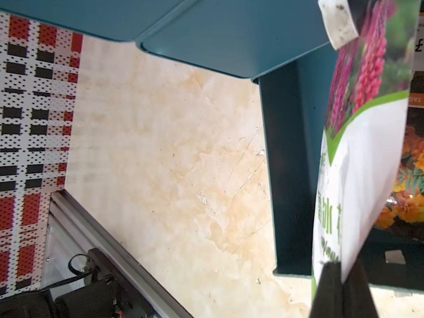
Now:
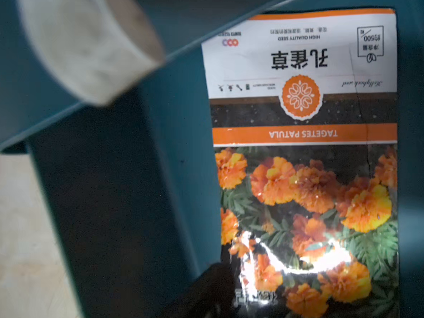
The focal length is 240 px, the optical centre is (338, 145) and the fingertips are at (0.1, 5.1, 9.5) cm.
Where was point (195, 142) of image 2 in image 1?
[322, 97]
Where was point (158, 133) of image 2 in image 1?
[302, 90]
